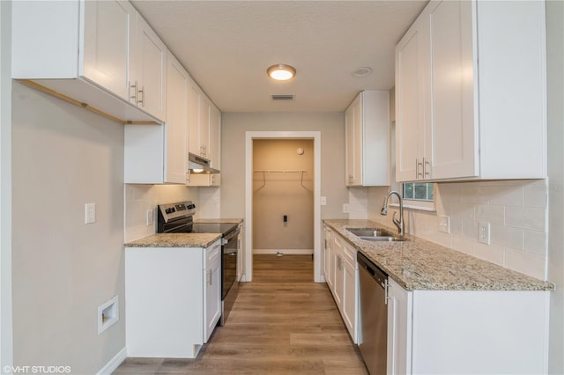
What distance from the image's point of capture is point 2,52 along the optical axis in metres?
1.09

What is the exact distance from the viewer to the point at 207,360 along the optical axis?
1.97 m

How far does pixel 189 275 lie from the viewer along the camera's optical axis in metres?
1.94

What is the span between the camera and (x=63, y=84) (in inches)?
47.2

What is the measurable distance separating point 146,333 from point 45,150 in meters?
1.47

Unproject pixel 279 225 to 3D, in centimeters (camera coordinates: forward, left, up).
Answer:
(533, 5, -80)

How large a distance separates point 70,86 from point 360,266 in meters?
2.03

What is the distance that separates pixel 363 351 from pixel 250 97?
2736mm

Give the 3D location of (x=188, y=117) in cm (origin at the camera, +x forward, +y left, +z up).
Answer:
(245, 90, 67)

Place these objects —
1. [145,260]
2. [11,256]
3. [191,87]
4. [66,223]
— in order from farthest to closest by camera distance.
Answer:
[191,87], [145,260], [66,223], [11,256]

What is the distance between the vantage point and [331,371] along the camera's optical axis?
1849 millimetres

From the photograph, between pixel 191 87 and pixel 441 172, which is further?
pixel 191 87

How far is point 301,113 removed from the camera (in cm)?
365

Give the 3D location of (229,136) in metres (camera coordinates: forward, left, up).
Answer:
(3.66, 0.75, 0.74)

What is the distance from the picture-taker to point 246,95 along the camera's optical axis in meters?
2.99

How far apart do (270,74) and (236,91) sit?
2.20 feet

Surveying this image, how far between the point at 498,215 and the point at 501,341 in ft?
2.08

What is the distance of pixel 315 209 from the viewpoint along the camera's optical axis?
365 centimetres

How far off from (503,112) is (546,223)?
0.54m

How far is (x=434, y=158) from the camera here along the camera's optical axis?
1435 mm

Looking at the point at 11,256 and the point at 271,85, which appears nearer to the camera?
the point at 11,256

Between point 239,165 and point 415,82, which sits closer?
point 415,82

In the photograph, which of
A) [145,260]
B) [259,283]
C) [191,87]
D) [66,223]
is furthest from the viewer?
[259,283]
